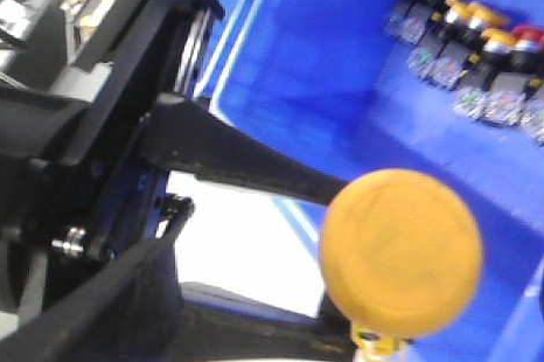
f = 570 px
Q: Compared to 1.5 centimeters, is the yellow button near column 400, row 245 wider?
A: yes
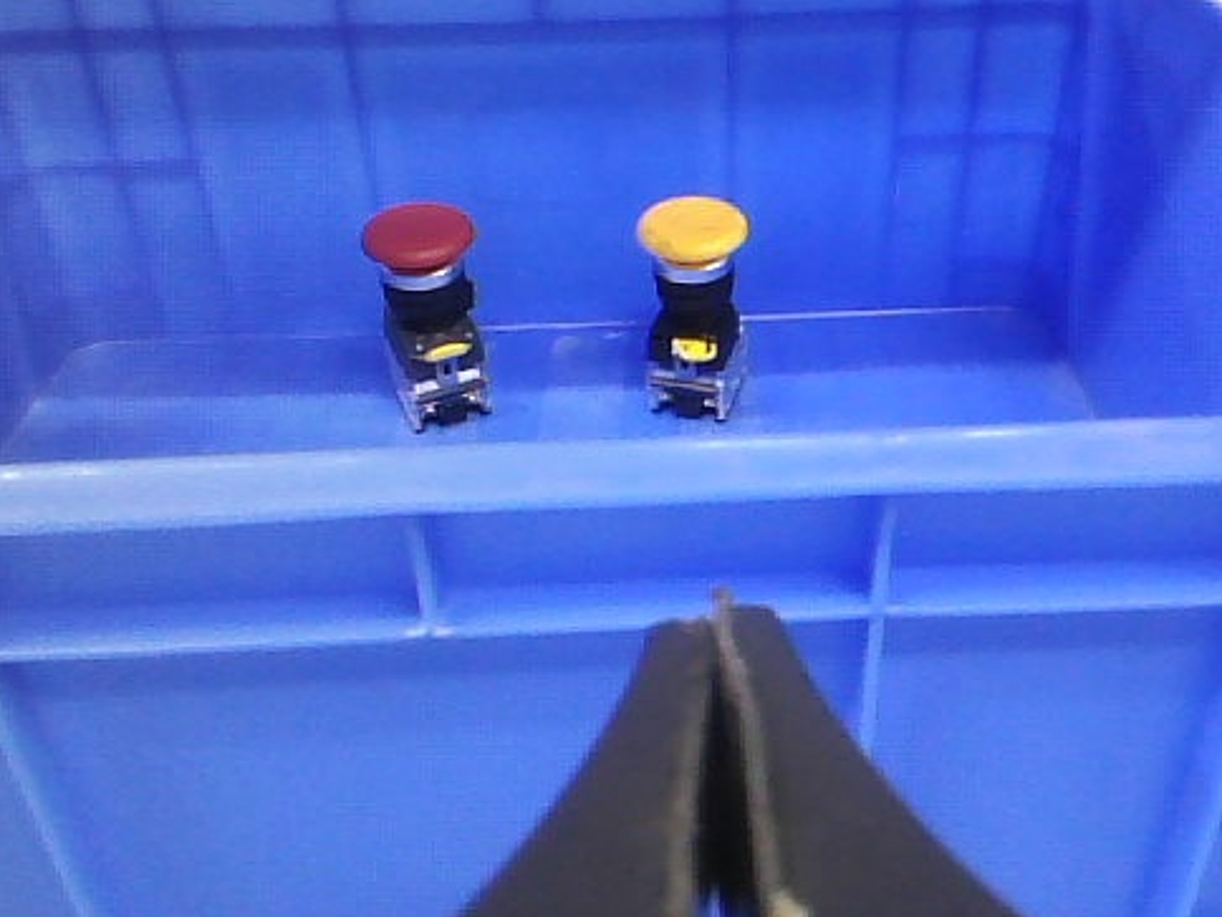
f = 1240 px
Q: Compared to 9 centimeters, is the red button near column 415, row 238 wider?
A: no
